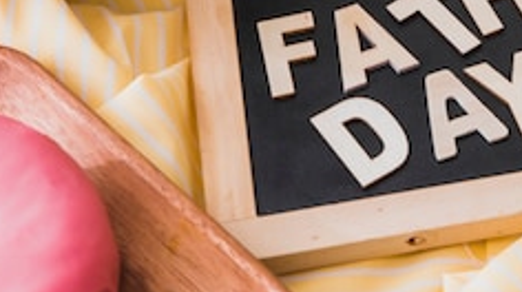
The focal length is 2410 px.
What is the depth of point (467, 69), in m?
0.803
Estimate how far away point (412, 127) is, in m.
0.789
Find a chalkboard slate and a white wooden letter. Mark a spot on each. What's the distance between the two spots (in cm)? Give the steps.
Chalkboard slate: at (465, 18), depth ≈ 81.7 cm
White wooden letter: at (355, 149), depth ≈ 78.2 cm
Gap across the image ≈ 5.4 cm
Depth gap = 81.7 − 78.2 = 3.5 cm
Total distance = √(gap across the image² + depth gap²) = √(5.4² + 3.5²) = 6.4 cm
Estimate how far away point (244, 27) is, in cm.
81.6
